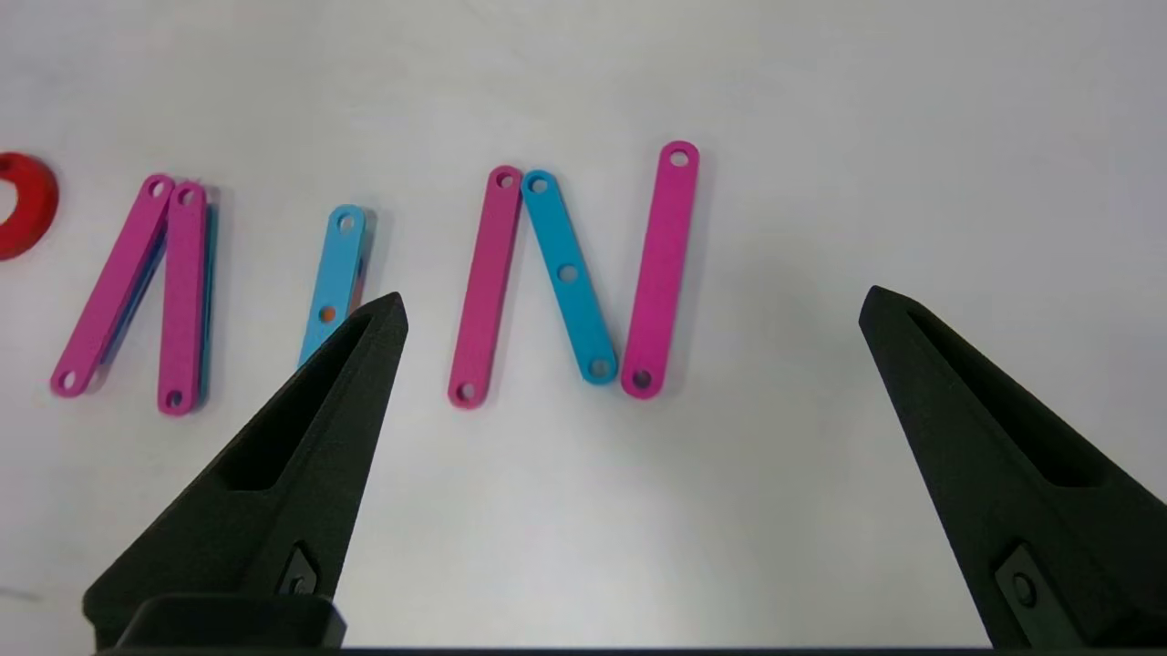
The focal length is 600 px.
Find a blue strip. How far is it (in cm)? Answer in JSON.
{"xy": [589, 338], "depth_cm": 28.4}
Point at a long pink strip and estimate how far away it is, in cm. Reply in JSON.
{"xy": [180, 365], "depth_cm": 30.4}
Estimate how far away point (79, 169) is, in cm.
35.3
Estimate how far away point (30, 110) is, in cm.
36.8
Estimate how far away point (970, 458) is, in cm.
9.0
